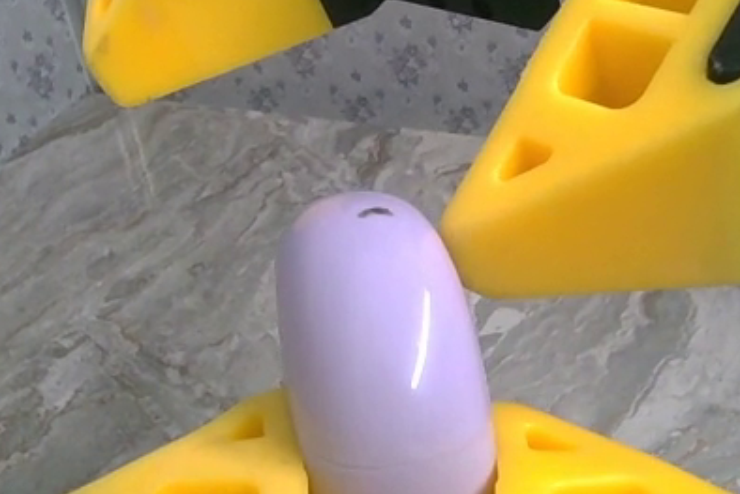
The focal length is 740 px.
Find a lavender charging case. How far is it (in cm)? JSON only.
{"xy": [378, 339], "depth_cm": 6.9}
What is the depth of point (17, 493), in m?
0.416
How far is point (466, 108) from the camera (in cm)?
76.7
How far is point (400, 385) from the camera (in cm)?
6.8
